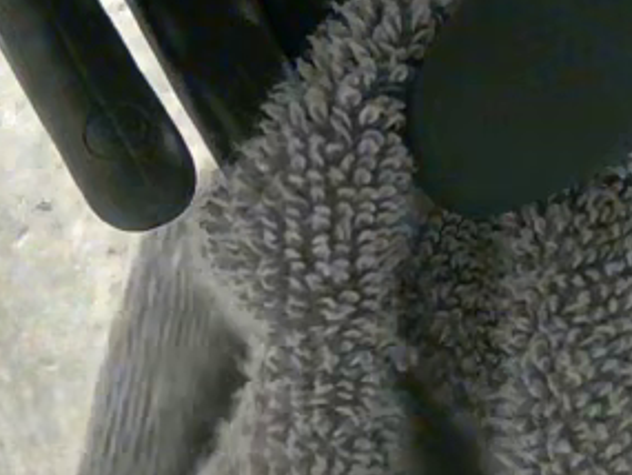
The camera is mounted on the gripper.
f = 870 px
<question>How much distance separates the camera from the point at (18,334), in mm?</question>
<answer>613</answer>
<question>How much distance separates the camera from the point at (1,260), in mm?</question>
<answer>615</answer>
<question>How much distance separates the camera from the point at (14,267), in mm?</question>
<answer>618</answer>
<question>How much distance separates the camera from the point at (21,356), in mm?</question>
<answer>612</answer>
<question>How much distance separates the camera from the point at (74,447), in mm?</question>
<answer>620</answer>
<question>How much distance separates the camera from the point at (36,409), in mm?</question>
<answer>612</answer>
